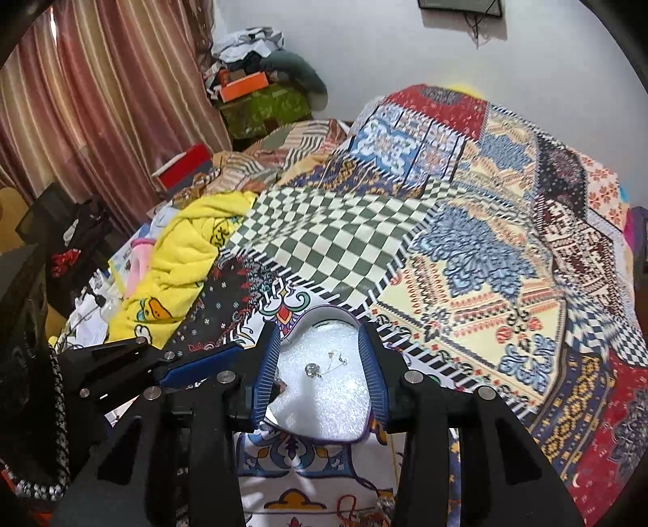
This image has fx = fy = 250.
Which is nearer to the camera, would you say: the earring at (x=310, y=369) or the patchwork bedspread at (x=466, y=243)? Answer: earring
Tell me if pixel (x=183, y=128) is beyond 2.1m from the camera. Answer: no
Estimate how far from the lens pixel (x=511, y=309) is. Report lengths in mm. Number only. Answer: 155
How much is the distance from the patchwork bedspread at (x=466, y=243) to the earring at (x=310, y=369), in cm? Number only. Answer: 17.7
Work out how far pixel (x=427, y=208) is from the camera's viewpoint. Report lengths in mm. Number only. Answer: 246
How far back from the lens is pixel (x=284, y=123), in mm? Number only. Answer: 1381
